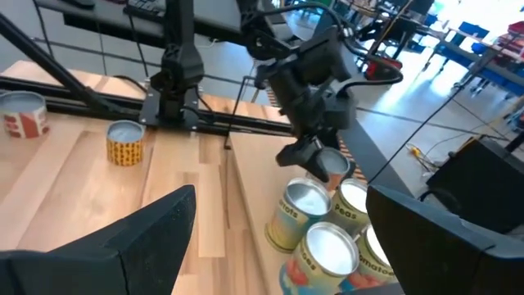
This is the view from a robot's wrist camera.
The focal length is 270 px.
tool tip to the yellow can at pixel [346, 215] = 0.320m
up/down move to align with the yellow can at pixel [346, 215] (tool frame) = 0.176m down
